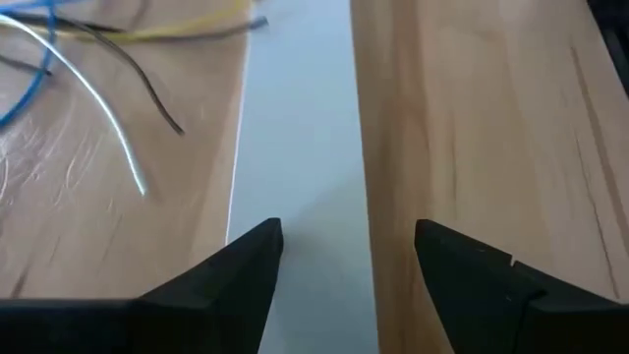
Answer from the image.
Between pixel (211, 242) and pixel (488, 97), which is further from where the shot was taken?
pixel (488, 97)
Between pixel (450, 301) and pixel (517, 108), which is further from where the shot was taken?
pixel (517, 108)
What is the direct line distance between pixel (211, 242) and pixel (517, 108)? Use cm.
13
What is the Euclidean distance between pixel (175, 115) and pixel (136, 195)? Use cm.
4
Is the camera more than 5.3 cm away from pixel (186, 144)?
yes
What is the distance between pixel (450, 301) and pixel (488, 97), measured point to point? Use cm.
9
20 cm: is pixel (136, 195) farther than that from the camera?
no
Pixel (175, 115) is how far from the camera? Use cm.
13
